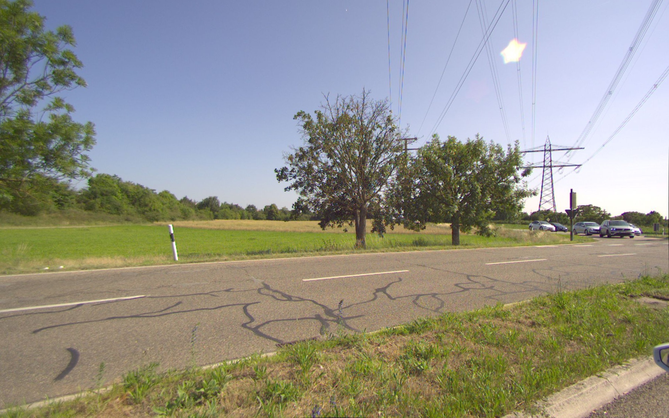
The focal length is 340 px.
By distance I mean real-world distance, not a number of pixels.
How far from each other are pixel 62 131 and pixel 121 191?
76.4m

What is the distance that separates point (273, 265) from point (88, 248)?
14501 mm

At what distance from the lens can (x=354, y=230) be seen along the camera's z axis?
1613 cm

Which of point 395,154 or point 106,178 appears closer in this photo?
point 395,154

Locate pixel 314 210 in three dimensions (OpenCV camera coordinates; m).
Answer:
(-1.08, -0.02, 16.70)

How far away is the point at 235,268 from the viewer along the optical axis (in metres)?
8.37

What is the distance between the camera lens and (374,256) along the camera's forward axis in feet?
36.1

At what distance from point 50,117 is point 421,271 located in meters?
11.5

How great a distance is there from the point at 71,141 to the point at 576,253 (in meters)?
17.7

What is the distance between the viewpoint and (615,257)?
11.8 m

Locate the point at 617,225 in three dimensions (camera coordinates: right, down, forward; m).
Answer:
(24.95, 1.23, 30.51)

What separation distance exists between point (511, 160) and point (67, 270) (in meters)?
18.6

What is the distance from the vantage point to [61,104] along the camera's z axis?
1055 cm

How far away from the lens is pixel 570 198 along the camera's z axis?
2440 centimetres

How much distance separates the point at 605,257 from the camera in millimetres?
11547

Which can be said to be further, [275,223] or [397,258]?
[275,223]

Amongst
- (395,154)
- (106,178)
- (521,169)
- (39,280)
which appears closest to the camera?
(39,280)

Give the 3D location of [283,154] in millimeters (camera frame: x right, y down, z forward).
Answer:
(-2414, -2463, 15329)

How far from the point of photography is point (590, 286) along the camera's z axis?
6076 millimetres

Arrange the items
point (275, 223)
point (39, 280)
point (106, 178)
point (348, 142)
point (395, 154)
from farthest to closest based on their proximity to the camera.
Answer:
point (106, 178) → point (275, 223) → point (348, 142) → point (395, 154) → point (39, 280)

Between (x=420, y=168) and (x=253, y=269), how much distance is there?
12401mm

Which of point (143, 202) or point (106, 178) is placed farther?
point (143, 202)

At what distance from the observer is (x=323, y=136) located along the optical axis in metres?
16.4
